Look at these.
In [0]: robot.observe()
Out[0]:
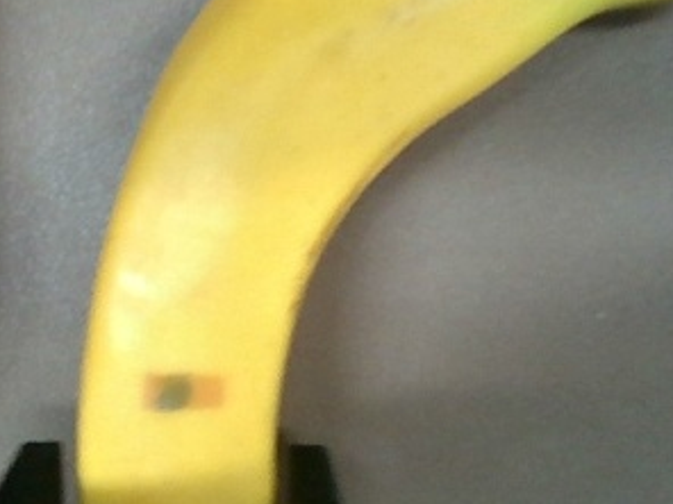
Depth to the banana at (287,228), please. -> 5.0 in
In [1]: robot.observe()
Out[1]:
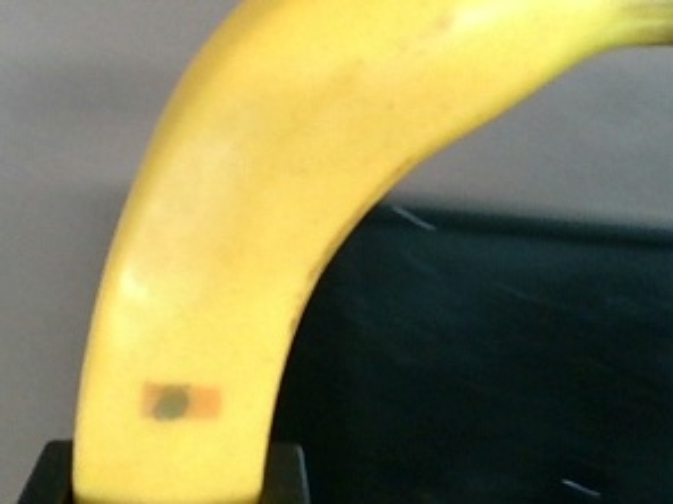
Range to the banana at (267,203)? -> 5.0 in
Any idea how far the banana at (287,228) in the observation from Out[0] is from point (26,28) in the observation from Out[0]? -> 2.9 in
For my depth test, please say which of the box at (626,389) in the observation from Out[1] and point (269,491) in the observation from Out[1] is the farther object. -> the box at (626,389) in the observation from Out[1]
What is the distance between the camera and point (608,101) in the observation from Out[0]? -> 6.1 in
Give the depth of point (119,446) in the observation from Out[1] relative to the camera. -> 5.4 in
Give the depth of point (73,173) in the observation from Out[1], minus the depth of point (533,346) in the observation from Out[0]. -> 7.0 in
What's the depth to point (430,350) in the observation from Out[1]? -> 14.3 in
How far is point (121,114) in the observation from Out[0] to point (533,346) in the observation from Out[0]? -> 3.4 in
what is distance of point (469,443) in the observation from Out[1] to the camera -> 14.6 in
